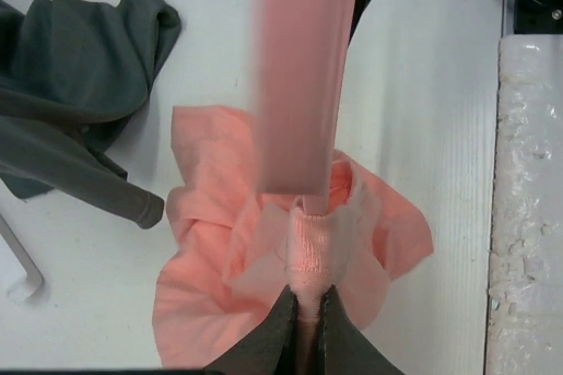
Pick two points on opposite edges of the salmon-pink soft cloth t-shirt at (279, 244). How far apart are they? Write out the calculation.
Real size ≈ 23.6 cm
Edges: (174, 234), (421, 259)
Size in pixels = √((421 − 174)² + (259 − 234)²) = 248 px
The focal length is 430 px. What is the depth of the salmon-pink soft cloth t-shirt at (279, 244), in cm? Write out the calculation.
Depth = focal length × real size / size in pixels = 430 × 23.6 / 248 = 40.9 cm
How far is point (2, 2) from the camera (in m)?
0.496
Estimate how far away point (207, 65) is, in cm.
47.0
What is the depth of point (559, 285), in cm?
39.7
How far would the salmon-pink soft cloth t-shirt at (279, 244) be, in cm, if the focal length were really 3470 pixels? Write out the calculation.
Depth = focal length × real size / size in pixels = 3470 × 23.6 / 248 = 330.2 cm
